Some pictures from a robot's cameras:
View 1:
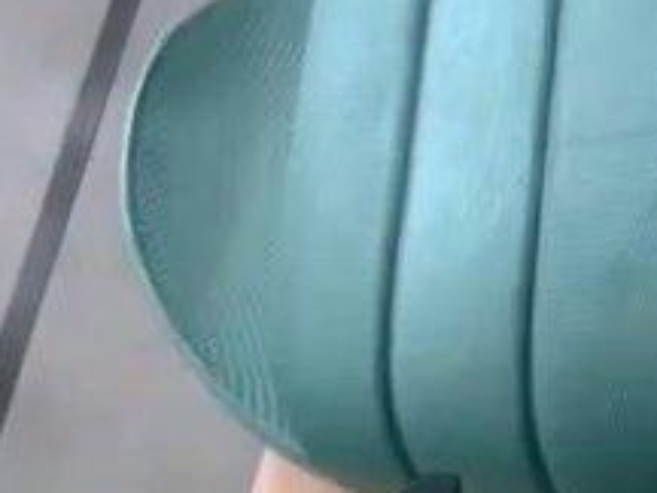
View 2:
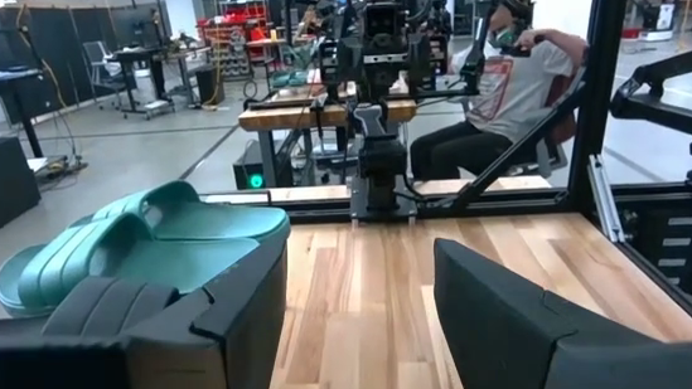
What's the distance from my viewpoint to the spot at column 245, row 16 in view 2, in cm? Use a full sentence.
From the lens, the spot at column 245, row 16 in view 2 is about 525.1 centimetres away.
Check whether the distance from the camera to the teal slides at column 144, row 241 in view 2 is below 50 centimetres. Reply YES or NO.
YES
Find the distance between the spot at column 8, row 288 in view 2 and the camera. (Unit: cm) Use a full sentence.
In camera coordinates, the spot at column 8, row 288 in view 2 has a depth of 35.3 centimetres.
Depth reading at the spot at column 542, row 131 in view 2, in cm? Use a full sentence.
From the lens, the spot at column 542, row 131 in view 2 is about 72.5 centimetres away.
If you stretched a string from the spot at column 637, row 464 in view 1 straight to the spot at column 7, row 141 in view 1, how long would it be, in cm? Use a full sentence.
The actual distance between the spot at column 637, row 464 in view 1 and the spot at column 7, row 141 in view 1 is close to 188.1 centimetres.
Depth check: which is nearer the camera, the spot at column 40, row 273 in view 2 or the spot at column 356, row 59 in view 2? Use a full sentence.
Of the spot at column 40, row 273 in view 2 and the spot at column 356, row 59 in view 2, the shallower in depth is the spot at column 40, row 273 in view 2.
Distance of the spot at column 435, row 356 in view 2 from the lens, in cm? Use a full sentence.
The camera sees the spot at column 435, row 356 in view 2 at a depth of 49.2 centimetres.
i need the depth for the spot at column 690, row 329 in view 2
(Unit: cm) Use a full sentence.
The spot at column 690, row 329 in view 2 appears at a camera distance of 50.6 centimetres.
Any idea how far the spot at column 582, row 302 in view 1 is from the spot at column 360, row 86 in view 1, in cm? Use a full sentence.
The spot at column 582, row 302 in view 1 and the spot at column 360, row 86 in view 1 are 4.6 centimetres apart.
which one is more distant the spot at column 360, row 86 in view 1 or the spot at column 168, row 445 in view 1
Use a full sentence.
As for the spot at column 360, row 86 in view 1 and the spot at column 168, row 445 in view 1, the farther away is the spot at column 168, row 445 in view 1.
